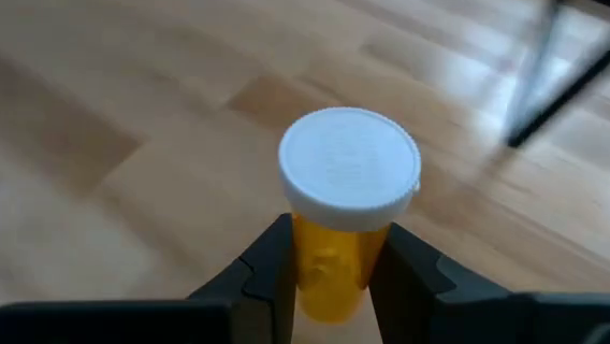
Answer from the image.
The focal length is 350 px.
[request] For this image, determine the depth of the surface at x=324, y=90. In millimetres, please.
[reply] Roughly 220 millimetres from the viewpoint.
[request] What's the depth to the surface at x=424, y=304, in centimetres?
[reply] Close to 6 centimetres.
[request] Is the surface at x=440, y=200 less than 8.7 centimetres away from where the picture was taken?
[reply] no
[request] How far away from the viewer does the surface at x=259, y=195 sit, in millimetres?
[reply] The camera is 178 millimetres from the surface at x=259, y=195.
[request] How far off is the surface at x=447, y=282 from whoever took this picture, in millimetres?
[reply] Estimated at 65 millimetres.
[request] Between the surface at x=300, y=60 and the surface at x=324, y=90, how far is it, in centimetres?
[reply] About 3 centimetres apart.
